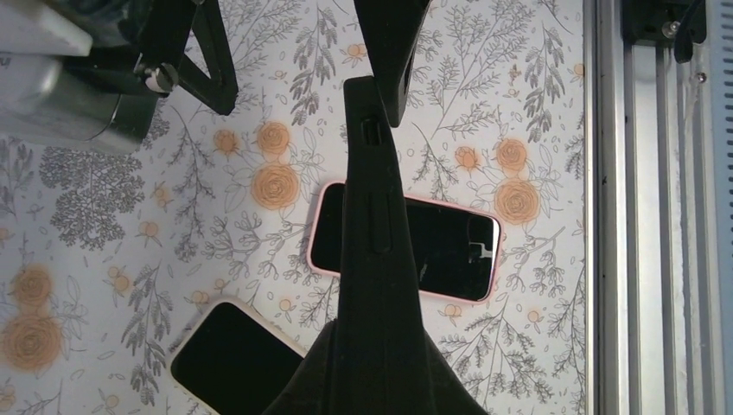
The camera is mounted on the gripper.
**Tell me how far it is between point [620, 368] and point [55, 374]. Report lengths in cm. Number only.**
44.8

**Range to point [548, 88], in cm? Number only.**
33.1

**how far point [548, 88] from point [297, 73]
Report lengths in cm. Number only.**
22.1

**Is the camera more than 24 cm away from point [540, 326]? Yes or no?**
Yes.

**Tell me the distance between the camera and point [389, 225]. Report lengths in cm. Number only.**
8.0

